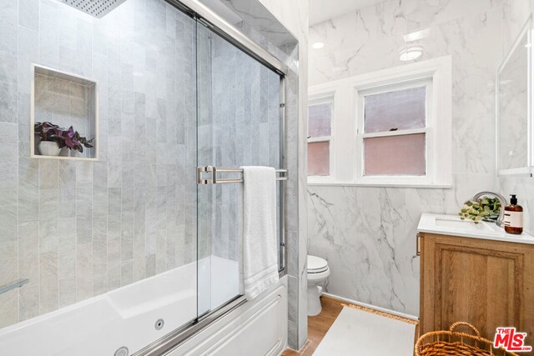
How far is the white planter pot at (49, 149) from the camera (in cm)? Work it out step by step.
Edges: (38, 148), (60, 148)
Real size ~ 12.8 cm
Apparent size = 60 - 38 = 22 px
Focal length ~ 260 px
Distance from the camera = focal length * real size / apparent size = 260 * 12.8 / 22 = 151.3 cm
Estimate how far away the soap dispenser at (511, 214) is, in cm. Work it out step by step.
Edges: (513, 194), (513, 234)
Real size ~ 22.2 cm
Apparent size = 234 - 194 = 40 px
Distance from the camera = focal length * real size / apparent size = 260 * 22.2 / 40 = 144.3 cm
